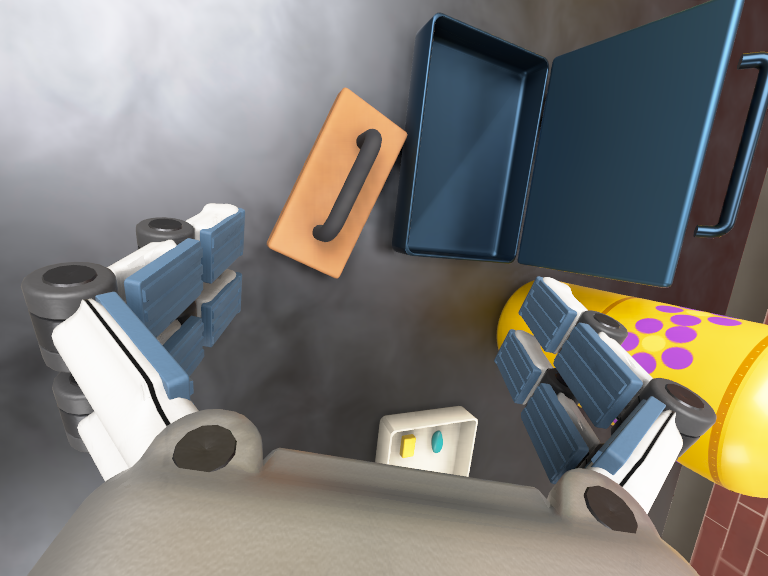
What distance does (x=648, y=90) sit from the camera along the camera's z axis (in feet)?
0.77

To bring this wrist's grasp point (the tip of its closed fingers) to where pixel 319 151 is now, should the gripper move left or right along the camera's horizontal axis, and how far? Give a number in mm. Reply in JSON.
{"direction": "left", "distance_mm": 47}

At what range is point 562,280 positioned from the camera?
15.75 inches

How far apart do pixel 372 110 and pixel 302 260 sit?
0.409ft

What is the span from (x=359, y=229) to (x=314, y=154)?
0.06 meters

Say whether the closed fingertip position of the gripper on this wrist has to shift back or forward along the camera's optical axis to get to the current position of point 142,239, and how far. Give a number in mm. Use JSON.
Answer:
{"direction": "back", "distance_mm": 52}

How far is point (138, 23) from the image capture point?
8.22 inches

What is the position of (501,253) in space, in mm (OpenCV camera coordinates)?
(117, -34, 340)

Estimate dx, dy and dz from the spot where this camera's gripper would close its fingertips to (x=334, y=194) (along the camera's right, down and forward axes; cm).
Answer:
(-3.8, -7.3, 10.9)

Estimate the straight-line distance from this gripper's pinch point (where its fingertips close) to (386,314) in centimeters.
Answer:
16.9

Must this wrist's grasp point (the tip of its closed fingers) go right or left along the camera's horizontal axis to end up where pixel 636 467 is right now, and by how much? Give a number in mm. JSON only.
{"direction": "right", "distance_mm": 49}

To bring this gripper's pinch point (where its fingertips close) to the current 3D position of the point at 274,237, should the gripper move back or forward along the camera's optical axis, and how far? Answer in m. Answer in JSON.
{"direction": "forward", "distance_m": 0.099}

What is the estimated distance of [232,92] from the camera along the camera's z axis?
23.5 cm

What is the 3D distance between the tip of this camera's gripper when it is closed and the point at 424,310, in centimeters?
18.9

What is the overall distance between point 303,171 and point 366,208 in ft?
0.18

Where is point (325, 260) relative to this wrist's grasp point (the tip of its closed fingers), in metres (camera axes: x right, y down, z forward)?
(-0.046, -0.023, 0.117)

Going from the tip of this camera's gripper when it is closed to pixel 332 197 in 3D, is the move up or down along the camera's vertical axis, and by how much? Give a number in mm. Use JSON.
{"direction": "up", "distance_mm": 70}

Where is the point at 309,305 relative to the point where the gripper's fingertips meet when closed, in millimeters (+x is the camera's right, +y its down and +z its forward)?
(-62, 13, 137)

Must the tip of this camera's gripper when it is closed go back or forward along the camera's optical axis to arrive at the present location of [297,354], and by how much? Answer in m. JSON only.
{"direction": "forward", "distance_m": 0.142}

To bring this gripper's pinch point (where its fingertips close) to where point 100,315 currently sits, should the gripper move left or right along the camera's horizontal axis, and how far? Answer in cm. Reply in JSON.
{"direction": "left", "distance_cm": 5.5}
